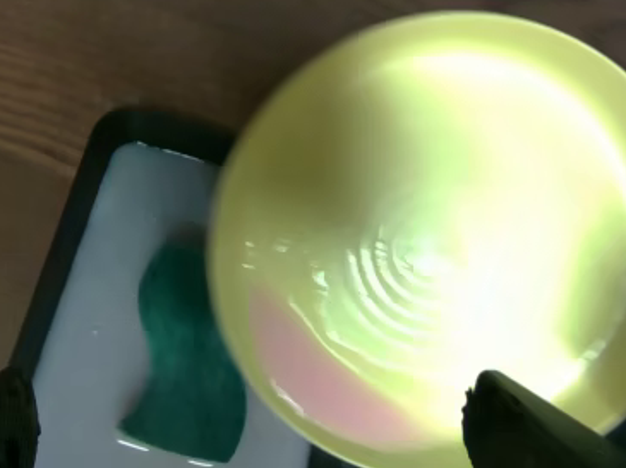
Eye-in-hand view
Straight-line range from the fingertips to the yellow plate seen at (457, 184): 15.7 cm.
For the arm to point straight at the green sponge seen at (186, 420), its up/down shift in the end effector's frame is 17.1 cm down.
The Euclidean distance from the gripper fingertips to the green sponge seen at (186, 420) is 23.1 cm.
